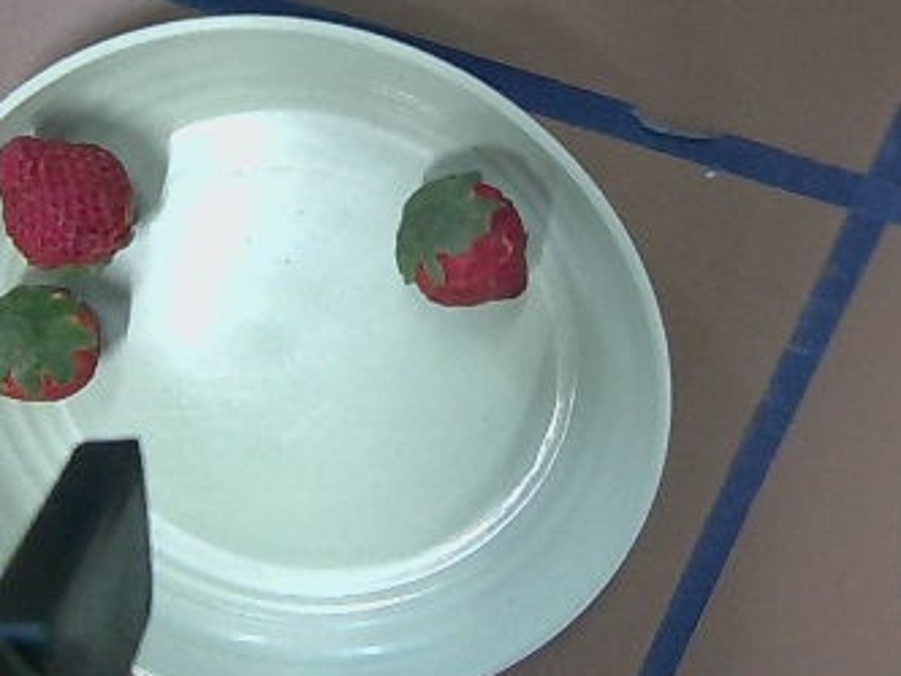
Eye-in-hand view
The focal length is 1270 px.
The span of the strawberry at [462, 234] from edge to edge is 3.2 cm.
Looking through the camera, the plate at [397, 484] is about 33.9 cm away.
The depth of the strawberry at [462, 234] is 29.4 cm.
